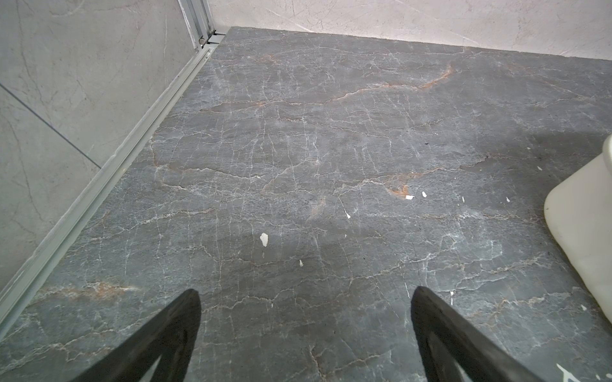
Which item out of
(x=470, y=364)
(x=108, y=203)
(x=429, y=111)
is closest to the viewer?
(x=470, y=364)

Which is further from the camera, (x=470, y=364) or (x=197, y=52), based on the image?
(x=197, y=52)

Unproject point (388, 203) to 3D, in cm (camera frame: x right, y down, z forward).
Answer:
(7.0, 1.0, 18.4)

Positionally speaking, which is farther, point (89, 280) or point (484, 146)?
point (484, 146)

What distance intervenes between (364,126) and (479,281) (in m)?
0.16

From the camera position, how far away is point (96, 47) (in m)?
0.24

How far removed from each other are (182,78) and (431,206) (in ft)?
1.20

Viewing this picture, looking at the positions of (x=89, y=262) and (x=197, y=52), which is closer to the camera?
(x=89, y=262)

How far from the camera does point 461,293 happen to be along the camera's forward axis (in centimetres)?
15.0

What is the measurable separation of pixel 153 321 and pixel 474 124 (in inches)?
11.95

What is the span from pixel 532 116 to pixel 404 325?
268 millimetres

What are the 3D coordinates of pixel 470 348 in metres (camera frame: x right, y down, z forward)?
(0.048, 0.043, 0.064)

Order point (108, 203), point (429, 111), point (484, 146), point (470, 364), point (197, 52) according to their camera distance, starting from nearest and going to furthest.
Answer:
point (470, 364) → point (108, 203) → point (484, 146) → point (429, 111) → point (197, 52)

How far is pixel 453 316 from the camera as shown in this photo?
0.248 ft

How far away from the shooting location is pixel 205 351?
135mm

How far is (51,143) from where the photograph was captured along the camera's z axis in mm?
214

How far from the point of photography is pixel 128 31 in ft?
0.86

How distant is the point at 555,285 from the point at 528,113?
187 mm

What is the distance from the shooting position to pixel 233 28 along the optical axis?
35.1 cm

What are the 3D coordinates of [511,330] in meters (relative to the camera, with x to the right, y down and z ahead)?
(0.131, 0.083, 0.140)

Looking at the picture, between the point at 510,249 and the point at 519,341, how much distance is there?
5.8 cm

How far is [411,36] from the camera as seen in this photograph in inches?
13.26

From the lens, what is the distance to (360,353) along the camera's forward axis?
0.440 ft
